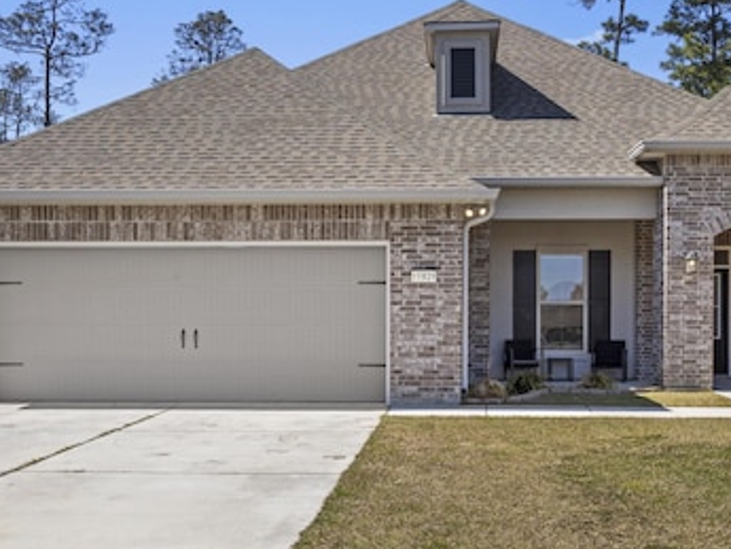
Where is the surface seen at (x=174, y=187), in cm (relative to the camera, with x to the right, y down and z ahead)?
(-264, -119, 1184)

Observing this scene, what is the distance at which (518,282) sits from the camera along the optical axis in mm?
14391

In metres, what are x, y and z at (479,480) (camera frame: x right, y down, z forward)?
(0.96, 1.72, 6.65)

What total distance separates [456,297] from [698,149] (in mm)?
4483

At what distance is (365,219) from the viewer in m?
11.7

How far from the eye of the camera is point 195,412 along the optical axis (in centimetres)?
1108

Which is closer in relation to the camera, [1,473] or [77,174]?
[1,473]

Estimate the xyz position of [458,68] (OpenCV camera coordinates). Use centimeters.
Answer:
(183, -394, 1597)

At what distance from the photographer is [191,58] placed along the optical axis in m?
38.6

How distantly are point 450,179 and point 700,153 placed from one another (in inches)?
162

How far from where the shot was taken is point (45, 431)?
9.52m

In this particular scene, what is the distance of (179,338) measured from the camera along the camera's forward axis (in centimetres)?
1216

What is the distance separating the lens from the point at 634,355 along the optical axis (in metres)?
14.0

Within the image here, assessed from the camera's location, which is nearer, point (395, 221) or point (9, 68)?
point (395, 221)

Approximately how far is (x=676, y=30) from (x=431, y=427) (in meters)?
26.9

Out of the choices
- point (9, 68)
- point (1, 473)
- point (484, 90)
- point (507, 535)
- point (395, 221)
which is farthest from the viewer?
point (9, 68)

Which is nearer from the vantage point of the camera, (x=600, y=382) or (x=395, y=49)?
(x=600, y=382)

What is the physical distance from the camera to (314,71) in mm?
17515

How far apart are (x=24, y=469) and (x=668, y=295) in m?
9.46

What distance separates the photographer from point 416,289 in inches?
457

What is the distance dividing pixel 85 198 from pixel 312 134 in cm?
344

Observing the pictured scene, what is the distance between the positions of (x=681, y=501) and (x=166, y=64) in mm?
37174

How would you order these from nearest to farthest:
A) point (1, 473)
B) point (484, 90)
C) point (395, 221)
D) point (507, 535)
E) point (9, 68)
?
point (507, 535)
point (1, 473)
point (395, 221)
point (484, 90)
point (9, 68)
